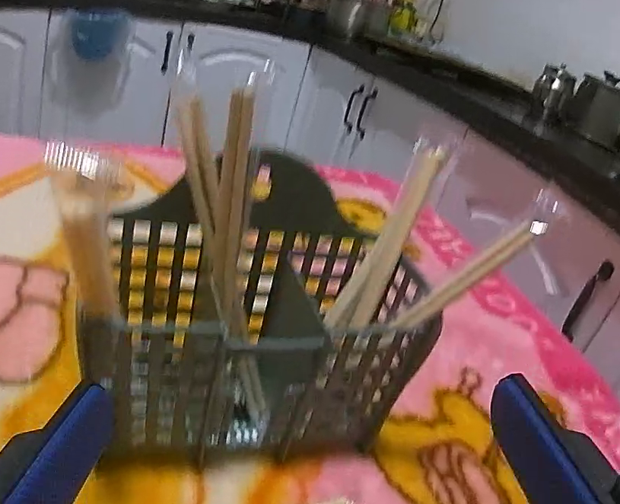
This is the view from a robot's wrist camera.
farther from camera (the spot at pixel (136, 48) vs the spot at pixel (464, 380)) = spot at pixel (136, 48)
the spot at pixel (429, 95) or the spot at pixel (290, 132) in front = spot at pixel (429, 95)
the spot at pixel (285, 352) vs the spot at pixel (612, 483) closest = spot at pixel (612, 483)
measured depth of the spot at pixel (529, 32) (cm) = 126
